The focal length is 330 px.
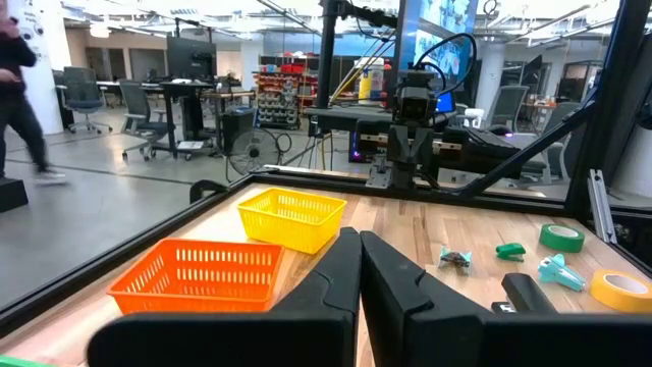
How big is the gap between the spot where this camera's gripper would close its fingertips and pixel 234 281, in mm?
349

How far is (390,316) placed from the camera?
69 mm

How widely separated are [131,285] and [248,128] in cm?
361.8

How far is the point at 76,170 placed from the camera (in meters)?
3.208

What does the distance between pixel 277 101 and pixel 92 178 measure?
2.130 metres

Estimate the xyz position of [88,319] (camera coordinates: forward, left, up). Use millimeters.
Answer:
(373, 275, -151)

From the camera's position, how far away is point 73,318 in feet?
1.228

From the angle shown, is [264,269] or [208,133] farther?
[208,133]

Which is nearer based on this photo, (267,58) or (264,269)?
(264,269)

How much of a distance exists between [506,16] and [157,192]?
4082mm

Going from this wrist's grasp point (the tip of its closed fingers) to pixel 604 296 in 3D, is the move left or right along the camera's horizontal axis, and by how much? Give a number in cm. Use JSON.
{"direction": "right", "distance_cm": 36.6}

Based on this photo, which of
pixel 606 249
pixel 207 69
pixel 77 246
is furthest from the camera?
pixel 207 69

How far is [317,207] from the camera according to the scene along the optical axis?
627 millimetres

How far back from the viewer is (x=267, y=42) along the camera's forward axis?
4.367 meters

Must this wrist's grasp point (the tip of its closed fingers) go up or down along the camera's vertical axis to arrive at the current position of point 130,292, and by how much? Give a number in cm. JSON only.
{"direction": "down", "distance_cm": 9.2}

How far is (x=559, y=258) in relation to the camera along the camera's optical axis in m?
0.521

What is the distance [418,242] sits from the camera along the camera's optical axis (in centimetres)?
59.8

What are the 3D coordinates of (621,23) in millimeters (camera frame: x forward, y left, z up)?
(604, -541, 301)

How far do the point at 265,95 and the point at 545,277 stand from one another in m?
3.995

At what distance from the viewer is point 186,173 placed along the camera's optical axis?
10.404 feet

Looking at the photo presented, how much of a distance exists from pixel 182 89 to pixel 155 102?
622 millimetres

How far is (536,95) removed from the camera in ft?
12.706

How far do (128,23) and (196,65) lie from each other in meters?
1.726

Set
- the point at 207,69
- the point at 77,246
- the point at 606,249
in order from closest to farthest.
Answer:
the point at 606,249
the point at 77,246
the point at 207,69

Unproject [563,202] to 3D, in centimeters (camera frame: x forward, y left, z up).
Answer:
(74.9, -53.8, -3.5)

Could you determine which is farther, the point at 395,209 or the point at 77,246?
the point at 77,246

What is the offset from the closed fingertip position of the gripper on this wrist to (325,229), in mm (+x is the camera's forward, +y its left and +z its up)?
(423, 16, -50)
